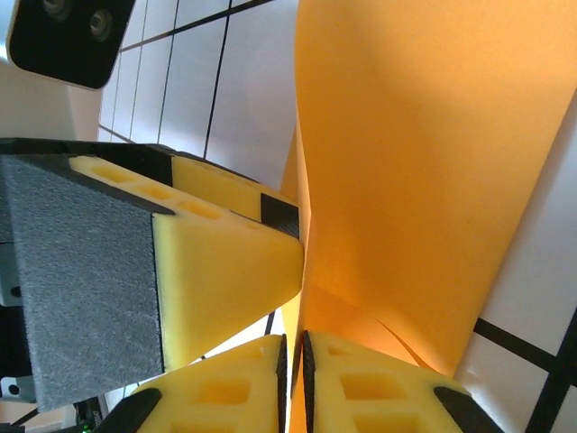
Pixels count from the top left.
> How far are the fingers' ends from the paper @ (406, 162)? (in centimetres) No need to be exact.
~6 centimetres.
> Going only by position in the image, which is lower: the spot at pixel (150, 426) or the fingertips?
The spot at pixel (150, 426).
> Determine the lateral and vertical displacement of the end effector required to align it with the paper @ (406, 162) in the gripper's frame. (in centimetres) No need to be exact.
3 centimetres to the right; 4 centimetres up.
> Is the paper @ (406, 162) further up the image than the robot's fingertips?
Yes.
